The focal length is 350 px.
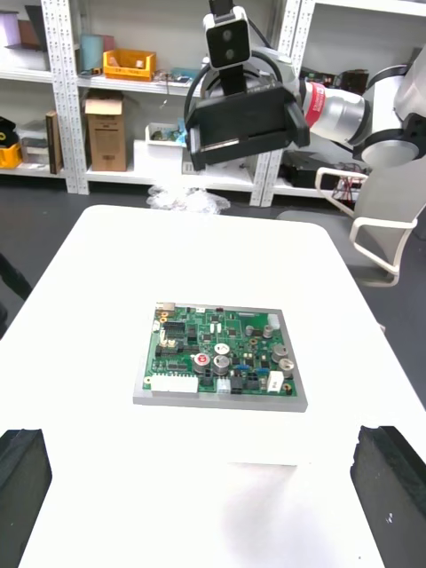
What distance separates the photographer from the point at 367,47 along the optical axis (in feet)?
8.41

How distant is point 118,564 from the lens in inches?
14.72

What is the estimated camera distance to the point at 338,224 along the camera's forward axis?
1618 mm

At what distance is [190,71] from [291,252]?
2.16 meters

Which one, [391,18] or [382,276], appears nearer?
[382,276]

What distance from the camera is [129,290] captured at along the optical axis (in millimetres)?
753

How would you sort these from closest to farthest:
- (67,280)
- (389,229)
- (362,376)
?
(362,376) → (67,280) → (389,229)

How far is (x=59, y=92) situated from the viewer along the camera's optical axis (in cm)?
219.0

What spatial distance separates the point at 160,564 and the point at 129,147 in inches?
107.29

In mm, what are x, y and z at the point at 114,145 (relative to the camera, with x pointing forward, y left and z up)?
(2448, 677, 973)

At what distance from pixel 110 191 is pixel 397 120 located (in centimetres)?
240.8

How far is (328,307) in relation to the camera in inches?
30.50

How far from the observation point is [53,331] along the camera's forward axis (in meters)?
0.64

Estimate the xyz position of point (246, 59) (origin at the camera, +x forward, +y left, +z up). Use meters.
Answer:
(0.342, -0.036, 0.222)

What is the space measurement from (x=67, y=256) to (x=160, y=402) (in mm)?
567

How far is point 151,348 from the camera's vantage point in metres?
0.44

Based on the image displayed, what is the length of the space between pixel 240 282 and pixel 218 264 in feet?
0.28

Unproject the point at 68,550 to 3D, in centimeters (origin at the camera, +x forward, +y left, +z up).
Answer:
(38.0, 15.6, -29.7)

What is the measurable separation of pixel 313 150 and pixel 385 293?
1534mm

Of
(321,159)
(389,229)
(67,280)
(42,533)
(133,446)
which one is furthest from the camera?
(321,159)

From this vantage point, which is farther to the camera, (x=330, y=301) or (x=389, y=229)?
(x=389, y=229)

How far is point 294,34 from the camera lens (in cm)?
209.4

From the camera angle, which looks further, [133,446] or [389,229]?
[389,229]
